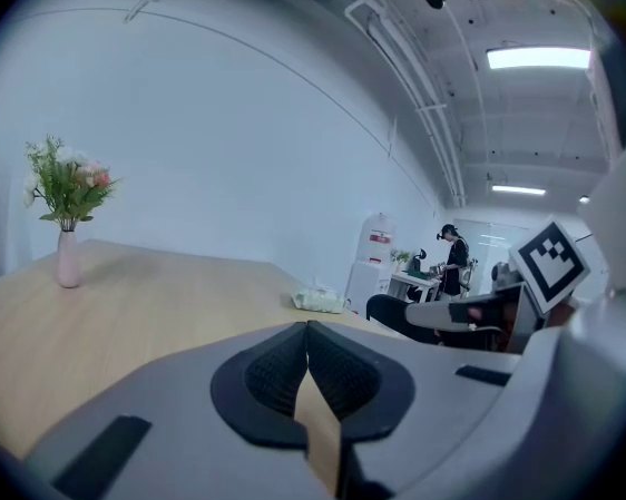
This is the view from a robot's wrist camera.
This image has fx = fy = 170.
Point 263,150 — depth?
35.0 inches

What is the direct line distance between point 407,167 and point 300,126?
74.4 inches

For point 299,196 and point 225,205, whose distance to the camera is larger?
point 299,196

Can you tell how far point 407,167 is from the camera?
84.0 inches

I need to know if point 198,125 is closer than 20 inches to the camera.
no

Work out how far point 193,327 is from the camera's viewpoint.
10.6 inches

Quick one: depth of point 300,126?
39.3 inches

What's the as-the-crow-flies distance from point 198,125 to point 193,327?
37.3 inches

